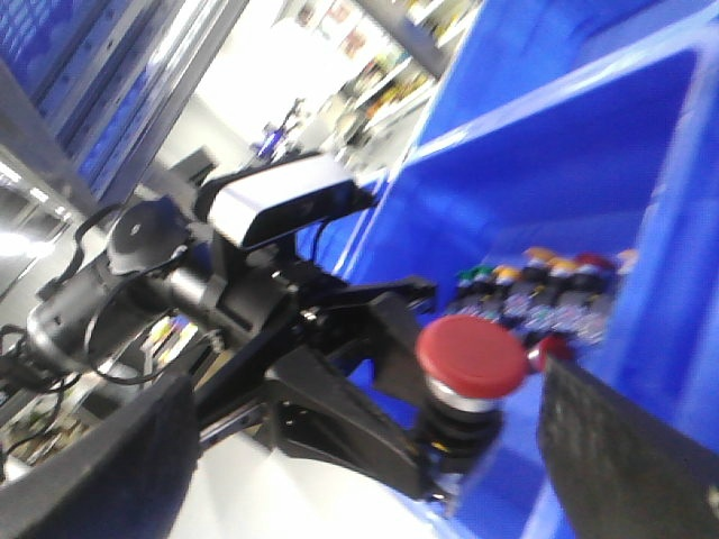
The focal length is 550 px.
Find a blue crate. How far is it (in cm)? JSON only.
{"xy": [598, 162], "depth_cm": 47.7}
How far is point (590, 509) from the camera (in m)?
0.10
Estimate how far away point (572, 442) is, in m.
0.10
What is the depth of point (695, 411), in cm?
21.1
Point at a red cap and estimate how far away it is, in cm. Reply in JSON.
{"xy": [467, 353], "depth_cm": 19.3}
